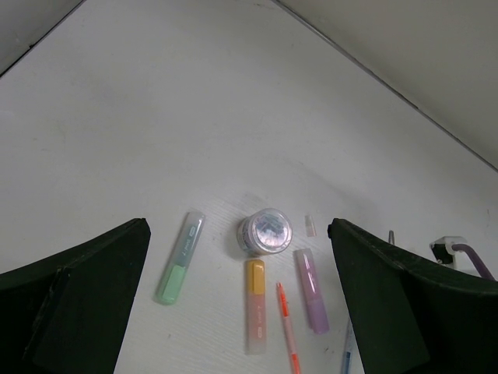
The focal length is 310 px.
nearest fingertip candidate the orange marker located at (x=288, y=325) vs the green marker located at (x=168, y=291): the green marker
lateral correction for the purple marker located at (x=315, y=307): 9.6 centimeters right
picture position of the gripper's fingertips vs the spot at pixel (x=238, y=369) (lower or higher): higher
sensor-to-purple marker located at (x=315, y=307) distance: 42.4 centimeters
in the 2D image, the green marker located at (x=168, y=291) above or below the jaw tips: below
